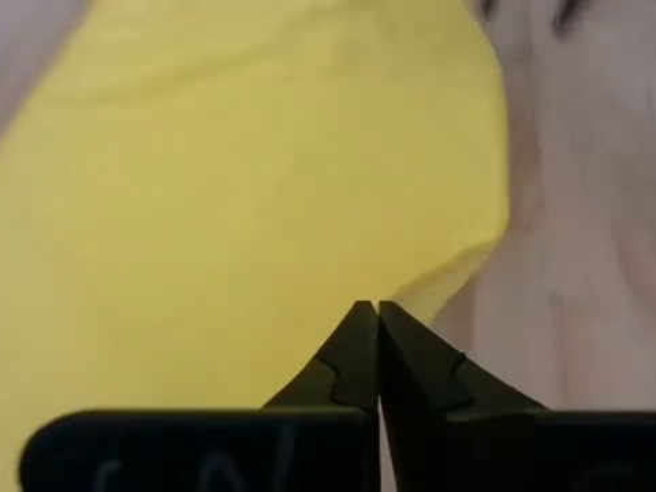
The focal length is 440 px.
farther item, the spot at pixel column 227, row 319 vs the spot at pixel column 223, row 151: the spot at pixel column 223, row 151
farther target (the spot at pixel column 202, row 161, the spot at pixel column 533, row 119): the spot at pixel column 533, row 119
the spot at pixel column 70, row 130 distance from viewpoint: 262 mm
